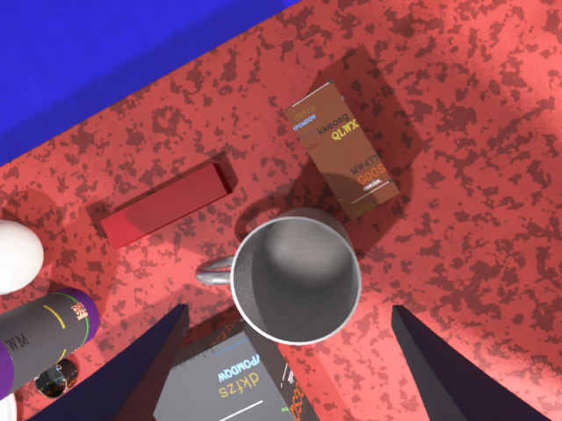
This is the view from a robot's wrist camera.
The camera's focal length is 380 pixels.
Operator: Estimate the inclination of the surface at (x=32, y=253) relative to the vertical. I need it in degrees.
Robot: 1 degree.
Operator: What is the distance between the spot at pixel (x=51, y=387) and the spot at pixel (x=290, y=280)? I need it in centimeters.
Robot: 26.6 cm.
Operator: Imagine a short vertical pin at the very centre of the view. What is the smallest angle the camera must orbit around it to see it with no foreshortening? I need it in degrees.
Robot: 80 degrees.
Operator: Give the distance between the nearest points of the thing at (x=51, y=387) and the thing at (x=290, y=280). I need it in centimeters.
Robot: 19.1 cm.
